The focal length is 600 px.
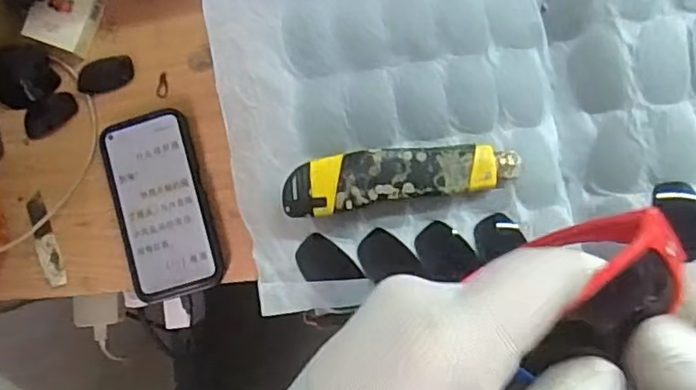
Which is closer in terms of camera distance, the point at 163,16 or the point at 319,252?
the point at 319,252

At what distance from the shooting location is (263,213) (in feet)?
1.38

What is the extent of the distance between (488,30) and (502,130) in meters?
0.07

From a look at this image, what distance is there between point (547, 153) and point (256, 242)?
0.695ft

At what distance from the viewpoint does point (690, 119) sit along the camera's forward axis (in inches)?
15.99

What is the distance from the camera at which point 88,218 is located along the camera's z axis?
0.56m

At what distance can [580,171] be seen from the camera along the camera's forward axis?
422 mm

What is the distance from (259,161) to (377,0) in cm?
14.1

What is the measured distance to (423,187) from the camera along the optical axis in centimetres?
40.1

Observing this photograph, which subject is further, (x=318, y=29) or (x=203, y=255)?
(x=203, y=255)

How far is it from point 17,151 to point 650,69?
54.2cm

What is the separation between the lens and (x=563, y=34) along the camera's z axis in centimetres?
43.1

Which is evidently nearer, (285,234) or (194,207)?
(285,234)

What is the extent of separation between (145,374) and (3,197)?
0.44 m

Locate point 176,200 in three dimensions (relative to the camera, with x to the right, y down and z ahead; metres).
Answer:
(-0.152, 0.005, 0.537)

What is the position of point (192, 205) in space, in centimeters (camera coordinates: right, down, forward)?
(-13.8, 0.9, 53.5)

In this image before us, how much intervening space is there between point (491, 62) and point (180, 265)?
0.31 metres

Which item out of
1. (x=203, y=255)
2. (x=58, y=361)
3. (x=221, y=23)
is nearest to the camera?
(x=221, y=23)

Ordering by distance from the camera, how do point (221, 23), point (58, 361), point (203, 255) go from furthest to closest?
point (58, 361)
point (203, 255)
point (221, 23)

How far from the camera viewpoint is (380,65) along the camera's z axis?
1.402ft

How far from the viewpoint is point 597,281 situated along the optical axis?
0.596 ft

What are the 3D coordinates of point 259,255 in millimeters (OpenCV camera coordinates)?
(-62, 42, 421)

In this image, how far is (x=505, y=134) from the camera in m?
0.42
